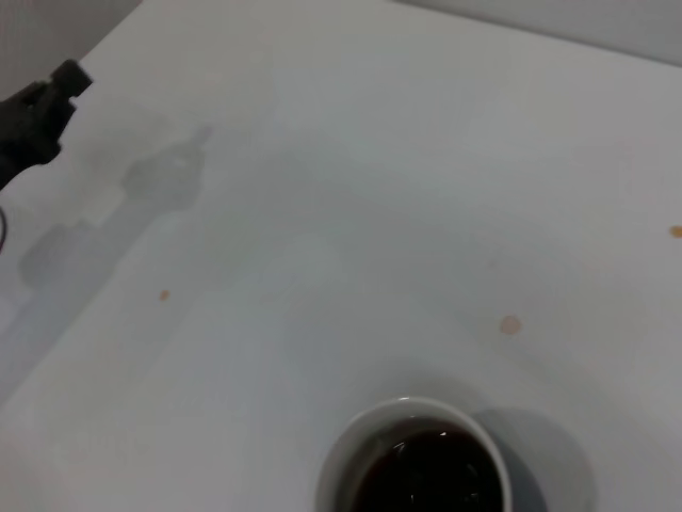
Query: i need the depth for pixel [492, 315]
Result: 37 centimetres
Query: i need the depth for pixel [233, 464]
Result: 38 centimetres
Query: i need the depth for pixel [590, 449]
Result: 32 centimetres
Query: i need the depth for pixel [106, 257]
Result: 51 centimetres
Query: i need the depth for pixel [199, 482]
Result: 38 centimetres
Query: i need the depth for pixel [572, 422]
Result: 33 centimetres
